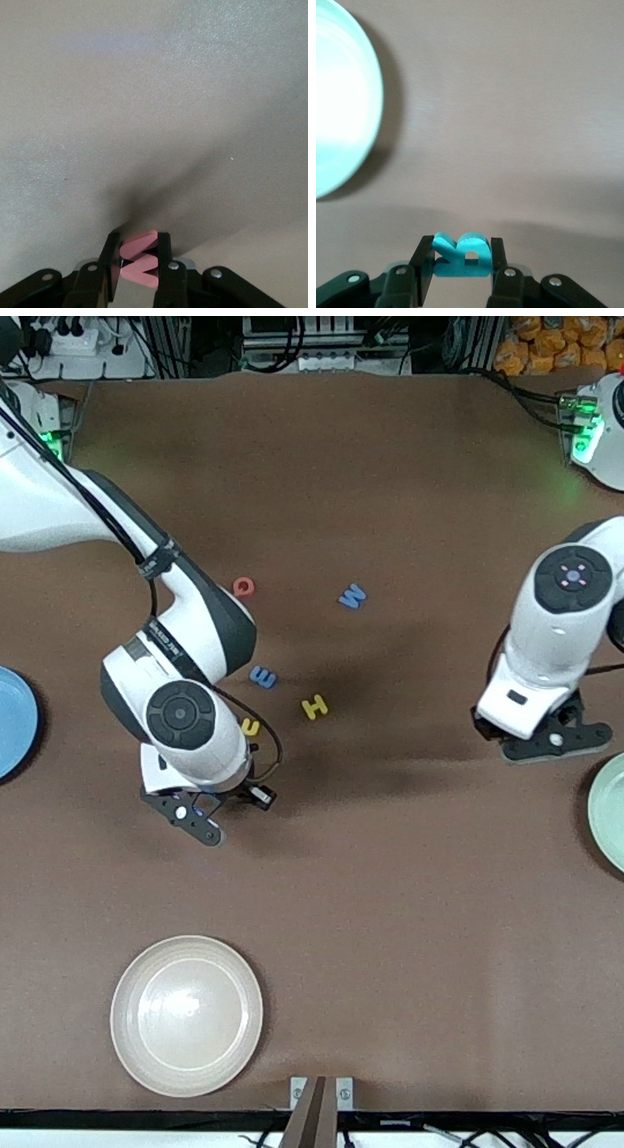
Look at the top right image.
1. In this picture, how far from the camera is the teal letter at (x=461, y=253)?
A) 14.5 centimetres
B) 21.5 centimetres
A)
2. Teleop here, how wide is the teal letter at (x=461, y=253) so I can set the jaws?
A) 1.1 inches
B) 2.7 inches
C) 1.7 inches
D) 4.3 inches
A)
